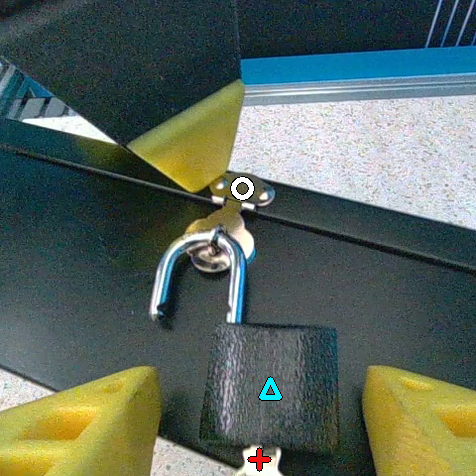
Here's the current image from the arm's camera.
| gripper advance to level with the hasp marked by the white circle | 6 cm. |
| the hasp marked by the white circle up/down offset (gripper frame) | Up: 3 cm. |
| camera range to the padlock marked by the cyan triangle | 8 cm. |
